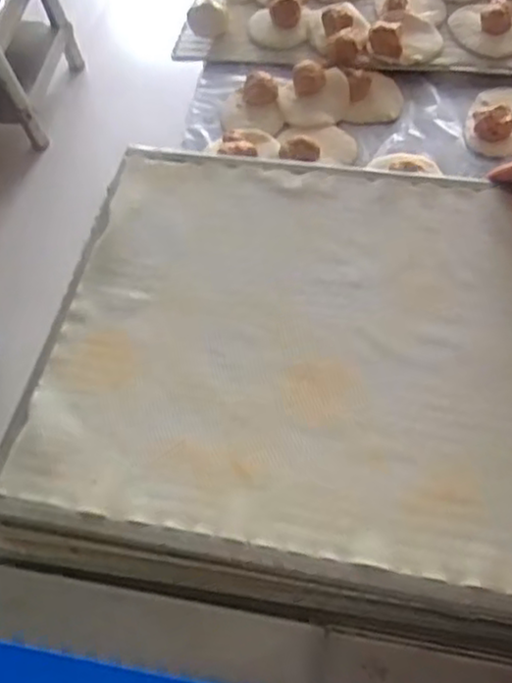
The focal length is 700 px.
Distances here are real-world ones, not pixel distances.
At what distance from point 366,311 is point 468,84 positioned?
38.5 centimetres

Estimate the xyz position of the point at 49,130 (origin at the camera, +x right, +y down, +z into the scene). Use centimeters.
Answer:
(-58.5, -60.2, 199.2)

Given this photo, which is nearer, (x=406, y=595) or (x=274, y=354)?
(x=406, y=595)

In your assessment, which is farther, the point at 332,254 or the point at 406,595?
the point at 332,254

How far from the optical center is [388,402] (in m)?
0.590

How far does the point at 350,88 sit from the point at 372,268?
11.44 inches

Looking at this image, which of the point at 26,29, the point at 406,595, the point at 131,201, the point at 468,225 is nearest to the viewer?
the point at 406,595

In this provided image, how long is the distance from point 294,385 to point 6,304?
1689 millimetres

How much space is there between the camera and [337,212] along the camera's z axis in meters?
0.685

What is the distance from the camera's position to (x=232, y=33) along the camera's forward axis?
0.921 meters

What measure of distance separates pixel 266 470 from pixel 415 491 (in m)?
0.118

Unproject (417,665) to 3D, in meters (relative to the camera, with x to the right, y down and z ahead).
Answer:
(0.116, 0.229, 0.518)

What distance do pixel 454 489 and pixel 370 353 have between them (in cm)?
13.3

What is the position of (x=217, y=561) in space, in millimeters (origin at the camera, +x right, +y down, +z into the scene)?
(-28, 165, 553)

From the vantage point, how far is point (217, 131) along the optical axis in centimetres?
85.3

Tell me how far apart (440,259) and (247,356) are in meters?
0.200

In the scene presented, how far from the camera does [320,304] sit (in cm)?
64.5

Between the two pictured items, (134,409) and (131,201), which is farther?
(131,201)

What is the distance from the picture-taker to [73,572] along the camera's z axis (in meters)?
0.583

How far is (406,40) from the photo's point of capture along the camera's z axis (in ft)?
2.736

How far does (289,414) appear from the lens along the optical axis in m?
0.599

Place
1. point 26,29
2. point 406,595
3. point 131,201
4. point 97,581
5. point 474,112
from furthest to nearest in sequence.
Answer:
point 26,29, point 474,112, point 131,201, point 97,581, point 406,595

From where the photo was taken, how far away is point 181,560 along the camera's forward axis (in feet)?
1.841
